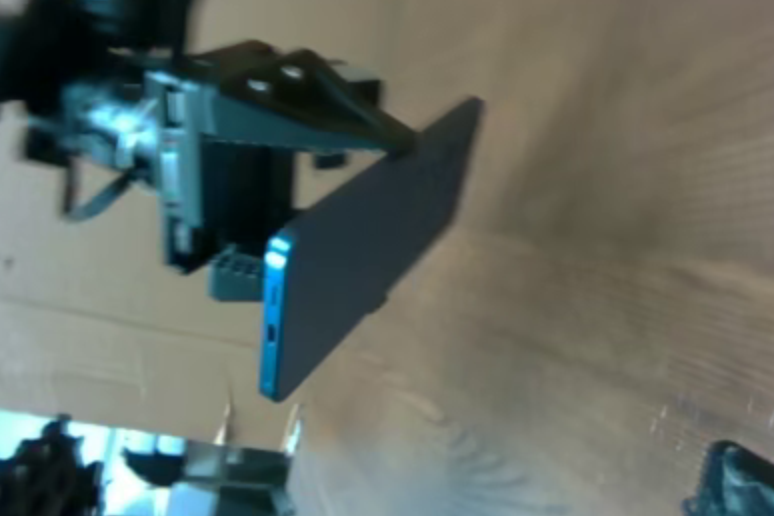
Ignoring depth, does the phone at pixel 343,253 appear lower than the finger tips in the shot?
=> no
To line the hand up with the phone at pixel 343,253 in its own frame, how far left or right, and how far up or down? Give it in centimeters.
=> left: 2.3 cm and down: 3.1 cm
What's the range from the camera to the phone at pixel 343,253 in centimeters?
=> around 23.1 cm
